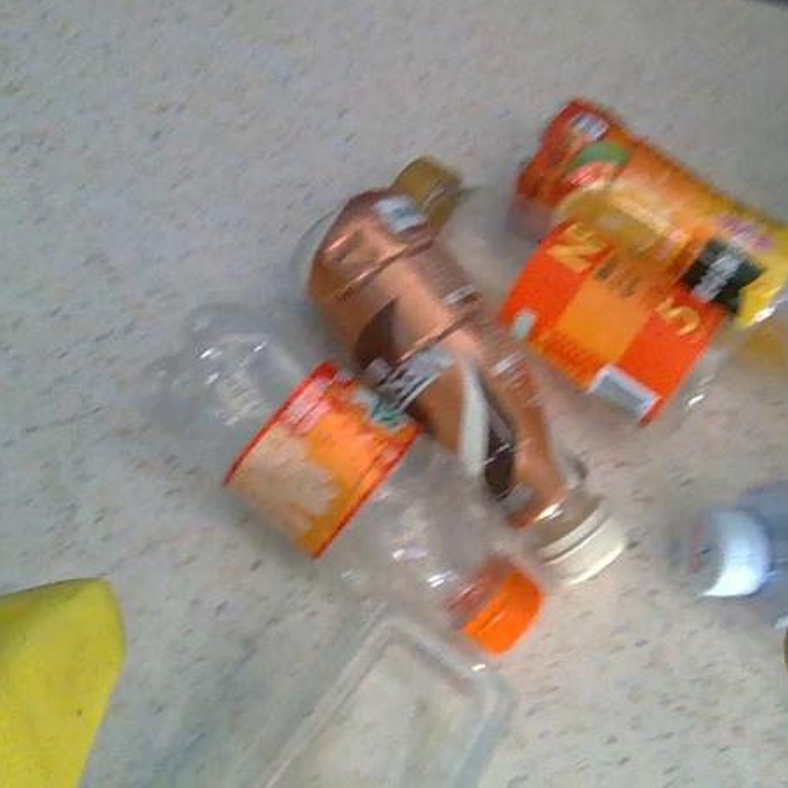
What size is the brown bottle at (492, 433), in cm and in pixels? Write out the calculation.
Real size ≈ 16.1 cm
Endpoints: (336, 216), (593, 573)
Size in pixels = sqrt((593 - 336)^2 + (573 - 216)^2) = 440 px
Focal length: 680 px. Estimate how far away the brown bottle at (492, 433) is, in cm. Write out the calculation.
Depth = focal length * real size / size in pixels = 680 * 16.1 / 440 = 24.9 cm
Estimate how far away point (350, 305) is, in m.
0.25
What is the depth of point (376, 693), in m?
0.23
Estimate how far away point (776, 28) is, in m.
0.48
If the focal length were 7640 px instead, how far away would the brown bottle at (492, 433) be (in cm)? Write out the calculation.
Depth = focal length * real size / size in pixels = 7640 * 16.1 / 440 = 279.6 cm
